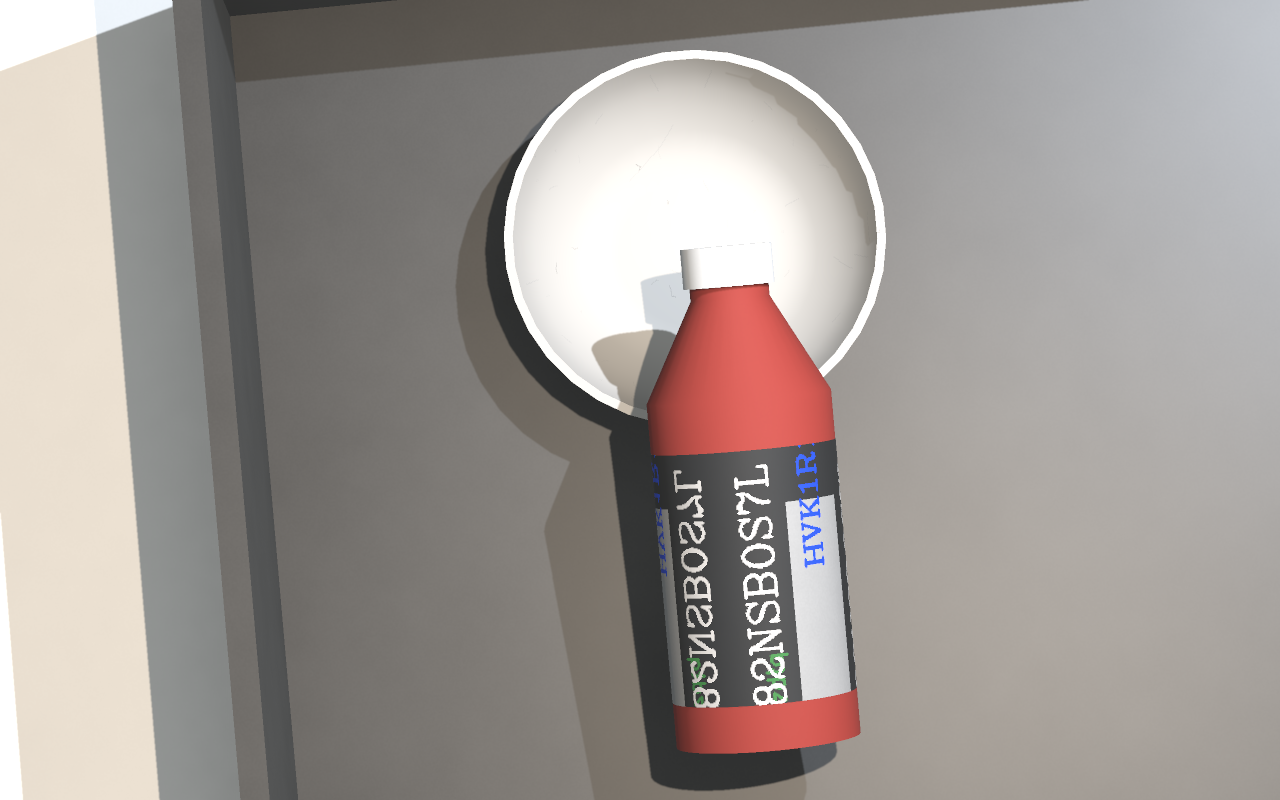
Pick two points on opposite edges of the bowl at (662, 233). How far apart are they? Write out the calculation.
Physical span ≈ 12.8 cm
Endpoints: (507, 272), (876, 181)
Span in the image = √((876 - 507)² + (272 - 181)²) = 380 px
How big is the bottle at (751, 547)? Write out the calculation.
Physical span ≈ 16.3 cm
Endpoints: (725, 246), (769, 750)
Span in the image = √((769 - 725)² + (750 - 246)²) = 506 px
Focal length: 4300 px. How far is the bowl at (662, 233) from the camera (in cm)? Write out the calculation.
Depth = focal length · physical span / span in the image = 4300 · 12.8 / 380 = 144.8 cm
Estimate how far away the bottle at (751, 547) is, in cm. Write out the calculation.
Depth = focal length · physical span / span in the image = 4300 · 16.3 / 506 = 138.5 cm
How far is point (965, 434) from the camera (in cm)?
146.9
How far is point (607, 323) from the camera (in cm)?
146.8
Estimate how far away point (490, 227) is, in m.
1.480
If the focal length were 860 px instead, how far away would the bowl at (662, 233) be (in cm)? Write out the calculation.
Depth = focal length · physical span / span in the image = 860 · 12.8 / 380 = 29.0 cm
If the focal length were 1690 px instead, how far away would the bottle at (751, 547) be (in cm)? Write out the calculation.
Depth = focal length · physical span / span in the image = 1690 · 16.3 / 506 = 54.4 cm
